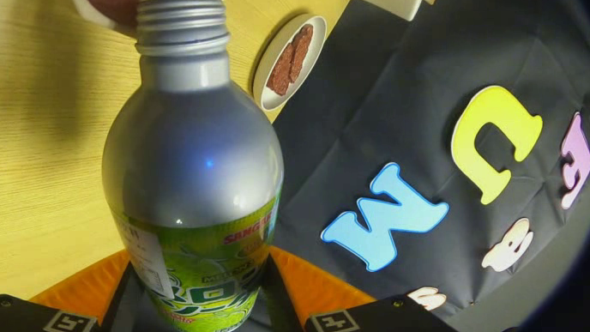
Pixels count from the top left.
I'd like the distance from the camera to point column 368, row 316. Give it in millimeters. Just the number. 86
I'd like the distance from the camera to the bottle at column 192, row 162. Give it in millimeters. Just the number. 70
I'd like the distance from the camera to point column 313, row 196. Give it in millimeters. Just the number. 804
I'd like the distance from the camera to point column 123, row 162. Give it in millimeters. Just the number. 69
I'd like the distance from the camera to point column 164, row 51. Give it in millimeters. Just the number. 62
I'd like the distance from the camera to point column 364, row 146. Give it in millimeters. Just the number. 751
